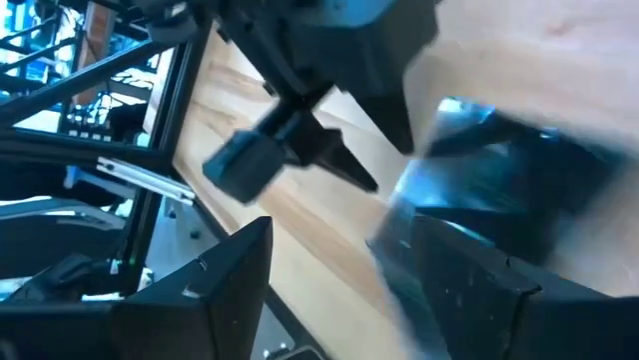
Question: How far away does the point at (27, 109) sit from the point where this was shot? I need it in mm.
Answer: About 409 mm.

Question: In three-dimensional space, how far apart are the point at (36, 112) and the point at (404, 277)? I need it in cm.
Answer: About 49 cm.

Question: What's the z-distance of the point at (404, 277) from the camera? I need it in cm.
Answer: About 24 cm.

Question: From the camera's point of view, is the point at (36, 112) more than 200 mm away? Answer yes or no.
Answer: Yes.

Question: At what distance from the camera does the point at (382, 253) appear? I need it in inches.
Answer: About 10 in.

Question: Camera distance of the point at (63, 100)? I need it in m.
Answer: About 0.43 m.

